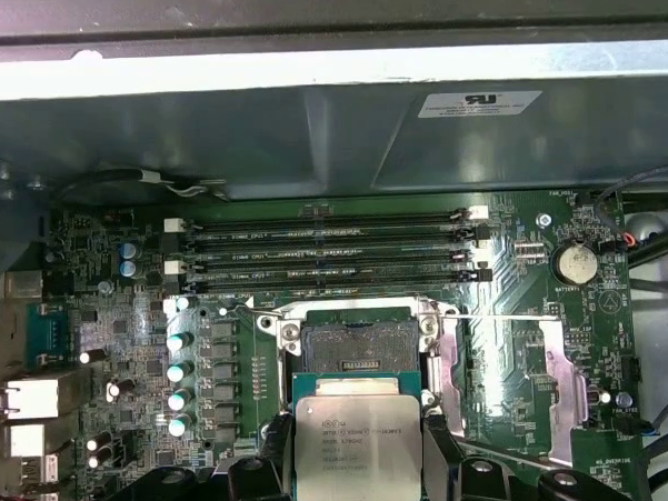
The estimated depth of pixel (417, 231) from the camera is 23 cm.
The camera is separated from pixel (628, 312) by 23 cm.
The estimated depth of pixel (268, 32) from the camera is 8 cm.
From the lens, pixel (242, 74) is about 8 cm away.
The depth of pixel (439, 49) is 8 cm.
Between pixel (584, 47) and pixel (206, 253), the lens is nearest to pixel (584, 47).
